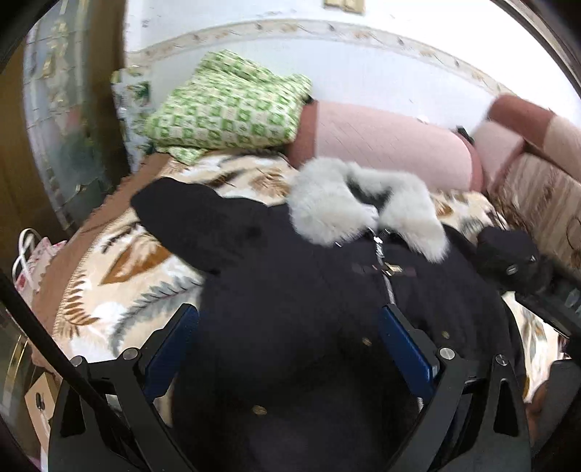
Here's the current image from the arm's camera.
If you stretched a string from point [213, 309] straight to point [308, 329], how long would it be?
About 4.5 in

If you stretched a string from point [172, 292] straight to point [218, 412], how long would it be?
About 7.5 in

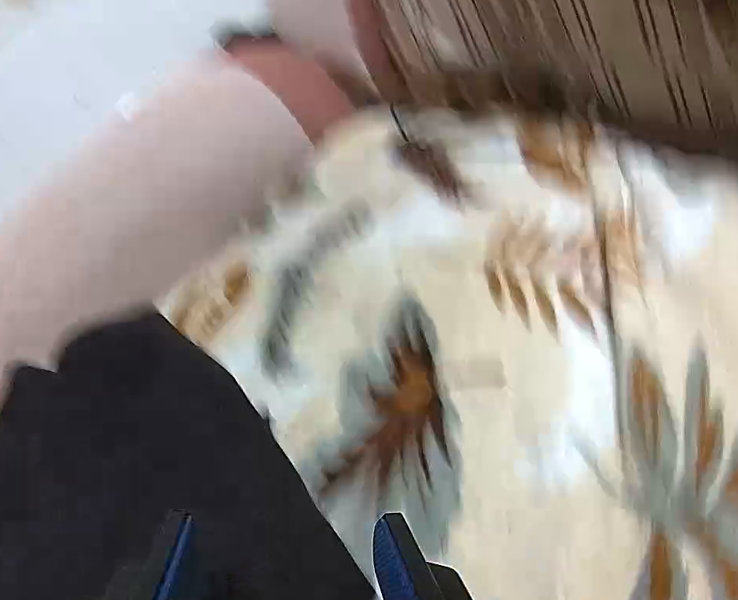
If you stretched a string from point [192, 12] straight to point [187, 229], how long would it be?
About 19.1 in

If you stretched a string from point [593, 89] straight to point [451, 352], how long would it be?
About 13.0 in

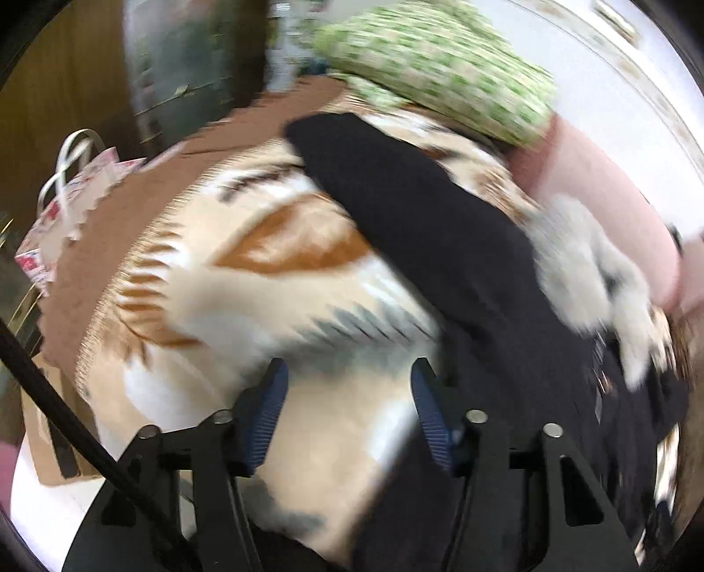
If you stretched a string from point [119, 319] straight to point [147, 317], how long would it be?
About 1.2 in

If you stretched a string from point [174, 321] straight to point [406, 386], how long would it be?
About 7.2 in

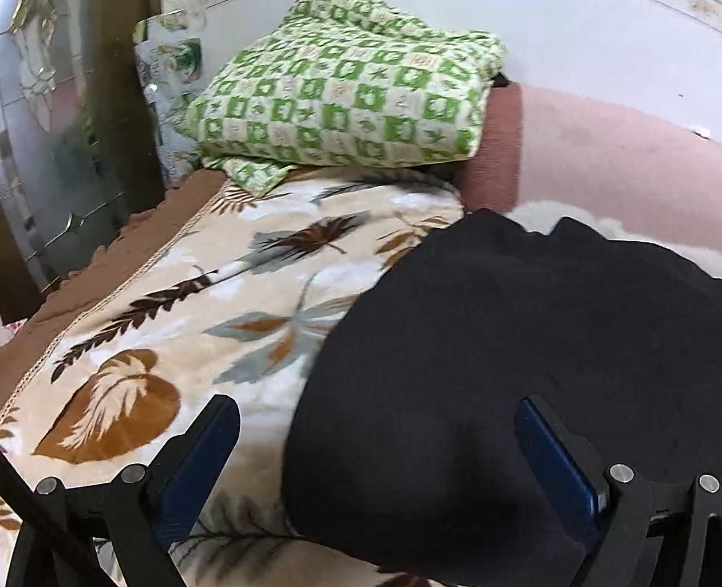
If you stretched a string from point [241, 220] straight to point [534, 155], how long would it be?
About 17.4 in

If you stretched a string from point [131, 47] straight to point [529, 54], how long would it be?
About 37.8 in

